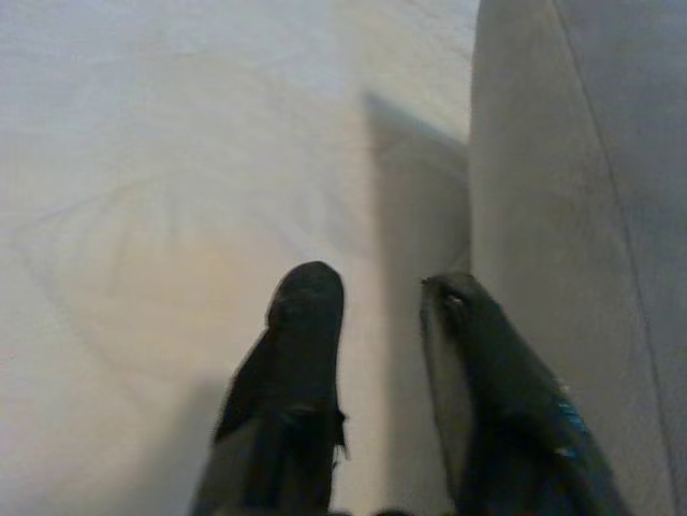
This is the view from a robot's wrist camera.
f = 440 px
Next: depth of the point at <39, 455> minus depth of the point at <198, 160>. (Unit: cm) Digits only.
-10.4
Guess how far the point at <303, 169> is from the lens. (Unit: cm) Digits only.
28.2
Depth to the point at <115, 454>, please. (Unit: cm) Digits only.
15.4
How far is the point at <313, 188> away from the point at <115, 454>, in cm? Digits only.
17.7
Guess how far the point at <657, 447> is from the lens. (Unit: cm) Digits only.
11.1
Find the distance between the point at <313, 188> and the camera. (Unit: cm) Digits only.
27.6
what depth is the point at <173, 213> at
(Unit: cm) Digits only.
22.1
